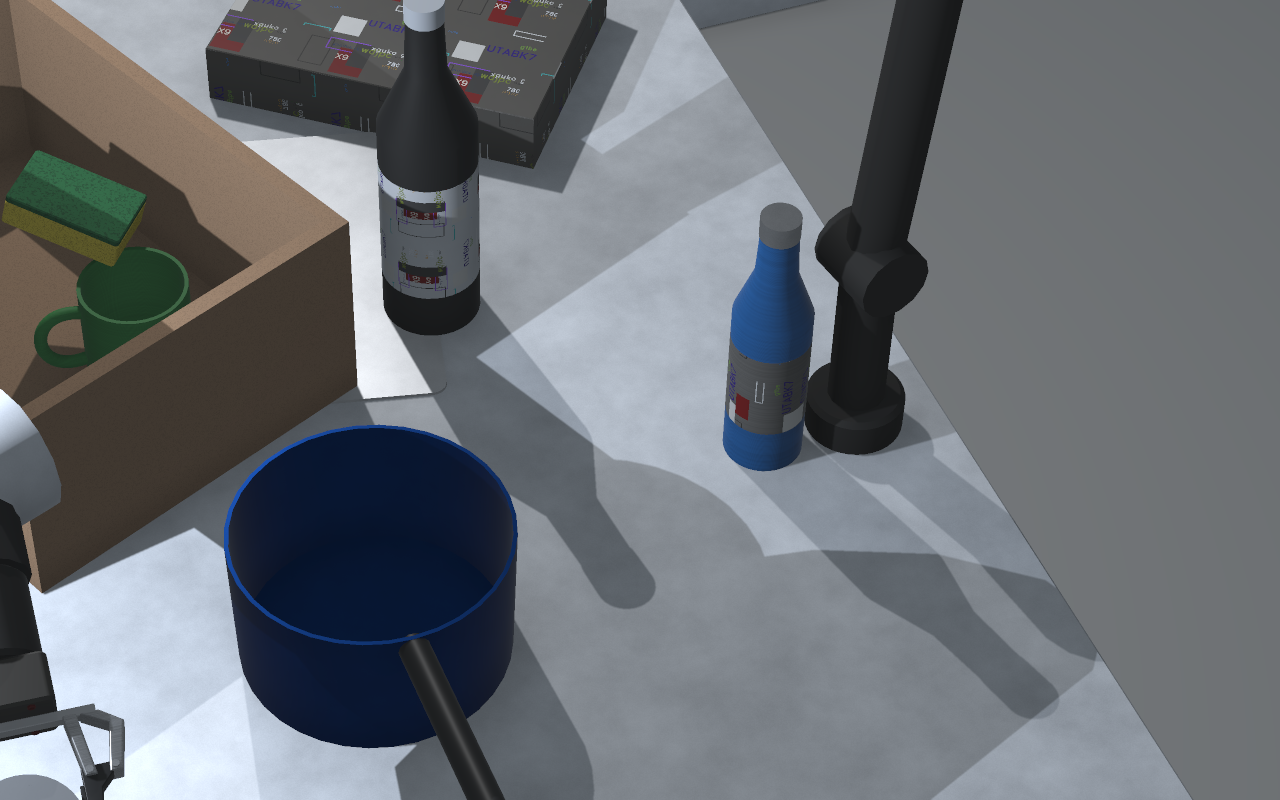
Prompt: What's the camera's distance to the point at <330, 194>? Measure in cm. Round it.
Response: 250

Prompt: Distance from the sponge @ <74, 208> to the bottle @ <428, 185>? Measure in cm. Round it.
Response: 27

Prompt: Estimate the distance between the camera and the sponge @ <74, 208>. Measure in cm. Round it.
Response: 229

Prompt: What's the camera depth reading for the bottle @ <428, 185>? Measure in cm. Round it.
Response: 228

